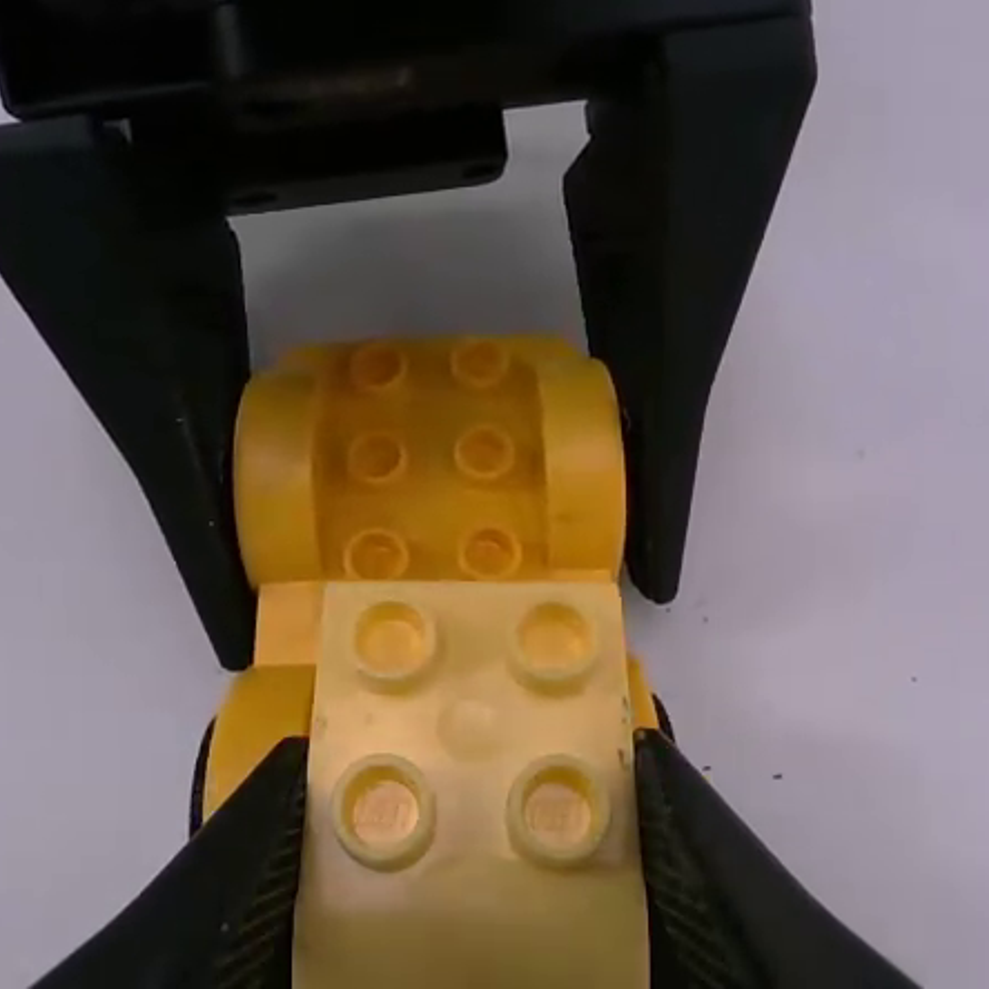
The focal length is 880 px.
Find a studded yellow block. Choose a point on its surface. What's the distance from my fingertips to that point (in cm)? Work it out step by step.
Where the fingertips would meet: pixel (470, 785), depth ~ 9.5 cm
Studded yellow block: pixel (473, 838), depth ~ 8.0 cm
Forward = object depth - fingertip depth = 8.0 - 9.5 = -1.5 cm
Right of the fingertips ~ 0.0 cm
Down from the fingertips ~ 0.0 cm
Distance = sqrt(forward**2 + right**2 + down**2) = sqrt((-1.5)**2 + 0.0**2 + 0.0**2) = 1.5 cm
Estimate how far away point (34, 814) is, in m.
0.131
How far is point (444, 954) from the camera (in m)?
0.076
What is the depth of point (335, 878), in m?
0.079
